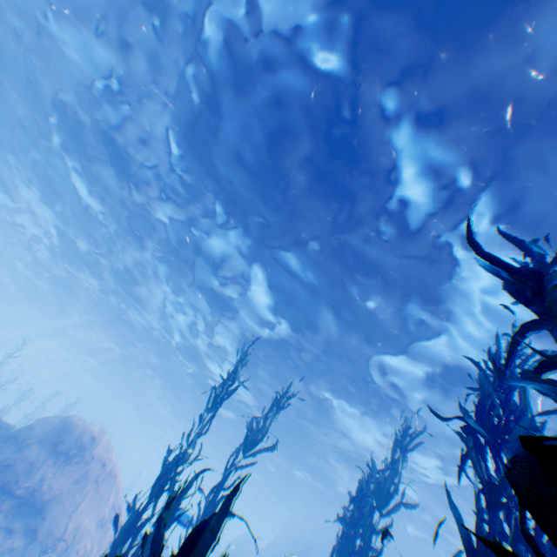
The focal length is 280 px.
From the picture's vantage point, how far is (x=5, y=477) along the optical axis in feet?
33.9

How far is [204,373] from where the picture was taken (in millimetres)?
22125

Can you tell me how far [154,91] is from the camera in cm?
1026

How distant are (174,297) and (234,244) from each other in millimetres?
7456

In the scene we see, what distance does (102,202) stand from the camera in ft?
51.7

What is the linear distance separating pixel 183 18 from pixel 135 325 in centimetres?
2124

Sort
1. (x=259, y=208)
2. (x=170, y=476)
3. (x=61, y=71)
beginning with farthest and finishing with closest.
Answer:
(x=61, y=71) → (x=259, y=208) → (x=170, y=476)

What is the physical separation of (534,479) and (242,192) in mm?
10980

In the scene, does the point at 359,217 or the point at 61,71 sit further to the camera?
the point at 61,71

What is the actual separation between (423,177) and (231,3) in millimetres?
7108

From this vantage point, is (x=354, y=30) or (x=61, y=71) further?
(x=61, y=71)

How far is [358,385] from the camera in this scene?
14.0m

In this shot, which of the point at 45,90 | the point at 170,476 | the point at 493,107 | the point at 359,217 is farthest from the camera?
the point at 45,90

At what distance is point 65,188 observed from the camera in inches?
659

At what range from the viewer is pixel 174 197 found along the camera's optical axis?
42.0 feet

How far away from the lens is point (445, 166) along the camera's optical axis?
738 centimetres

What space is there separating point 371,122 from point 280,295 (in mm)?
7829

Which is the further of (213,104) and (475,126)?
(213,104)

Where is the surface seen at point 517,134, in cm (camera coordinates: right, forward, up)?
(549, 640, 331)

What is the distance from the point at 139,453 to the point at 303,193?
3066 inches

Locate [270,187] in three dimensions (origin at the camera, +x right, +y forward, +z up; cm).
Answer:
(-30, 1018, 332)

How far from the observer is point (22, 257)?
2742cm

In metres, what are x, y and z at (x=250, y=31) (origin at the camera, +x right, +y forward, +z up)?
(-0.79, 7.78, 6.89)
